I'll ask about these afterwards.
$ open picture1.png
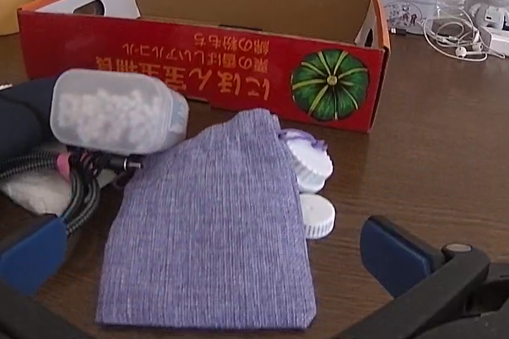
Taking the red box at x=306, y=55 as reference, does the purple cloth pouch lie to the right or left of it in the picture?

left

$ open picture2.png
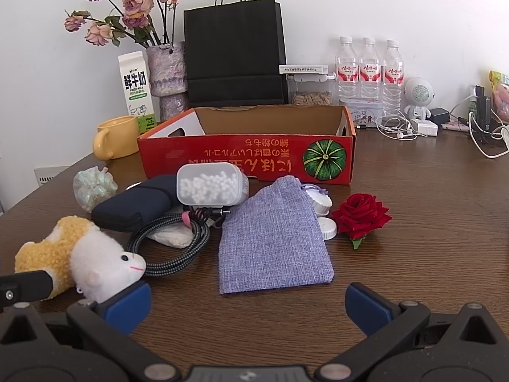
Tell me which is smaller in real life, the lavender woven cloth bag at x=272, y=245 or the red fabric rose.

the red fabric rose

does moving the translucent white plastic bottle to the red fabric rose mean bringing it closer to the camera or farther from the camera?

closer

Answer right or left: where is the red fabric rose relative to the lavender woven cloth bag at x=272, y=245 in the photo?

right

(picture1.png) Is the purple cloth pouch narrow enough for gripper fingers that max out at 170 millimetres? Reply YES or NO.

YES

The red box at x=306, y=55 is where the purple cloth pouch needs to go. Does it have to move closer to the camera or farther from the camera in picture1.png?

farther

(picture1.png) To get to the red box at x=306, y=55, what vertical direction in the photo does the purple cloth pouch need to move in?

up

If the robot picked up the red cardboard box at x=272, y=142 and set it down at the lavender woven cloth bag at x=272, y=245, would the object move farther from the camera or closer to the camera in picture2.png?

closer

